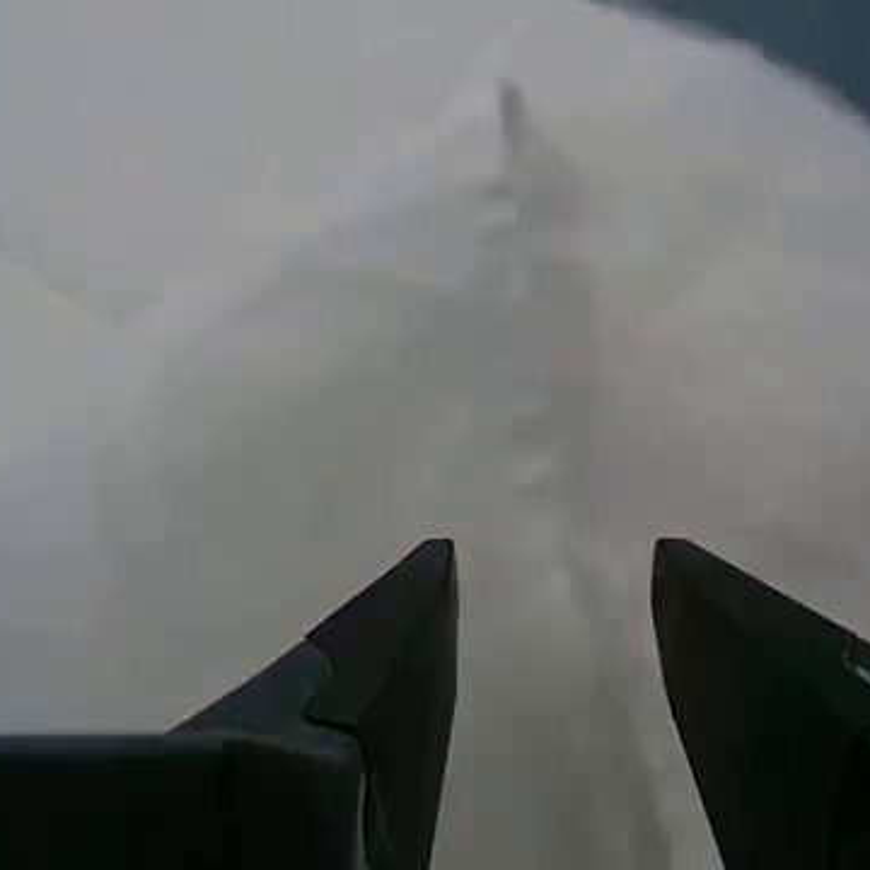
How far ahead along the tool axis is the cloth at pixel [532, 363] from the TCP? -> 0.073 meters
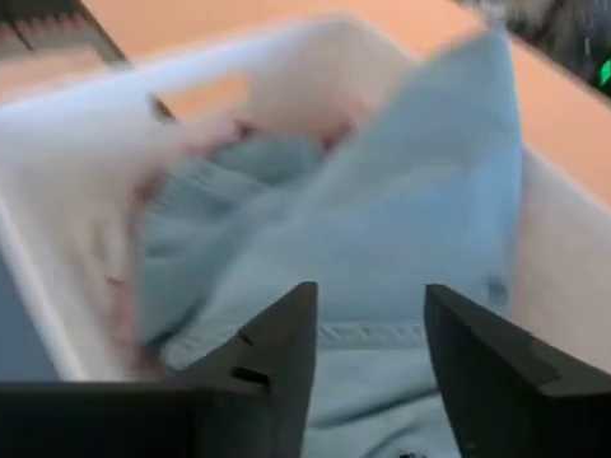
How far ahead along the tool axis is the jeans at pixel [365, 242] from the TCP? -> 0.160 meters
